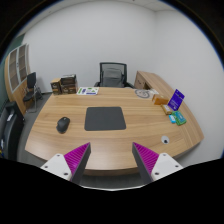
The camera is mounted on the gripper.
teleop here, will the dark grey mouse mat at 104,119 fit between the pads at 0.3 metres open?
yes
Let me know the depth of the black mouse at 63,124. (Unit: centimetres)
46 centimetres
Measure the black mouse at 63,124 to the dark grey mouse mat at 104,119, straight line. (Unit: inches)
10 inches
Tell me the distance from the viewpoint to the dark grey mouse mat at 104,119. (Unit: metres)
0.57 metres
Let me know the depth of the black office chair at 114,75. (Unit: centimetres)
118 centimetres
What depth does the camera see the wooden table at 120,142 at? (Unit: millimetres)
458 millimetres
